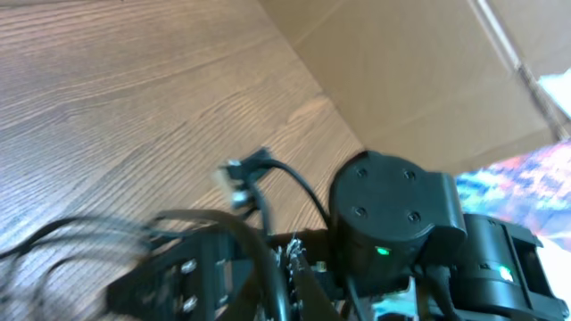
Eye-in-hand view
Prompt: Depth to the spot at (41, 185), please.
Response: 34.8 centimetres

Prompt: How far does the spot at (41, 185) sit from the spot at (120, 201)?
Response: 8.9 centimetres

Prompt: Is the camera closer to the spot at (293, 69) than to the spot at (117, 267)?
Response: no

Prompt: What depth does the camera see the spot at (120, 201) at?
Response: 40.1 centimetres

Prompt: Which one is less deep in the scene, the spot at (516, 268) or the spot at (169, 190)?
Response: the spot at (516, 268)

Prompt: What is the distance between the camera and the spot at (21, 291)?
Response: 30.3 centimetres

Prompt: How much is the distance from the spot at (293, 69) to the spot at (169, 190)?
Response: 54.7 centimetres

